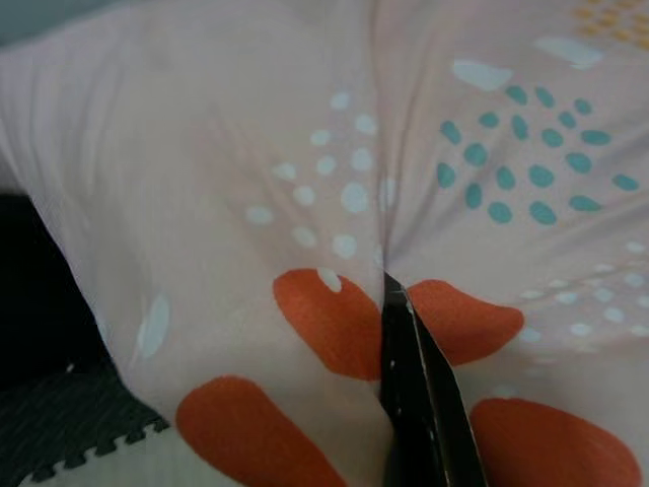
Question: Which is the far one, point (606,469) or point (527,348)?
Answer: point (527,348)

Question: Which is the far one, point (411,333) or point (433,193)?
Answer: point (433,193)

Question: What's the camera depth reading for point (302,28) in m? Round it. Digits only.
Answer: 0.12

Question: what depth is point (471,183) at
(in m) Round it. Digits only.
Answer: 0.11

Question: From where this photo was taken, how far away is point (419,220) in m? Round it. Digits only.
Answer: 0.11

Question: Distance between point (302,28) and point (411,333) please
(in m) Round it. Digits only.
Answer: 0.10

